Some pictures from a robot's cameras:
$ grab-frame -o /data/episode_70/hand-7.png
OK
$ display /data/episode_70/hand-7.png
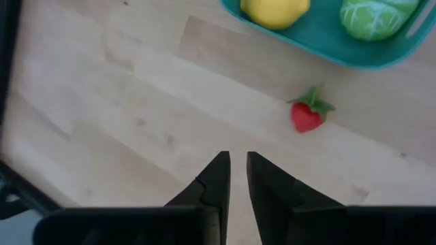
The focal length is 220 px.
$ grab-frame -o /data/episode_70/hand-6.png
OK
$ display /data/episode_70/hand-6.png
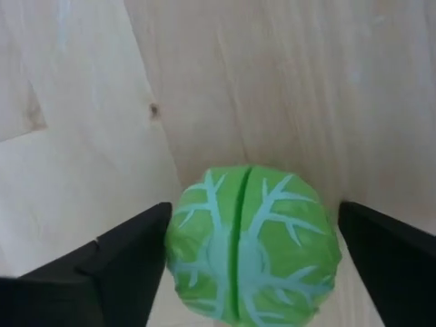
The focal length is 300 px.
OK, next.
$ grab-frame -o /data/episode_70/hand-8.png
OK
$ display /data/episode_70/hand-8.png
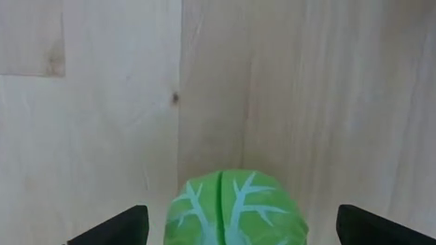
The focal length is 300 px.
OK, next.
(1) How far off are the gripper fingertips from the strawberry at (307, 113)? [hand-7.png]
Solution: 109 mm
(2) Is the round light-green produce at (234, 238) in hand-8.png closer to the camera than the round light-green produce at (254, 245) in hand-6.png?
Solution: no
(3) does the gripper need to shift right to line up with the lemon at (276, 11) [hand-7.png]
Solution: yes
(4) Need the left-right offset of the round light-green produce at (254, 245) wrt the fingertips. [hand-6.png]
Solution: left 5 mm
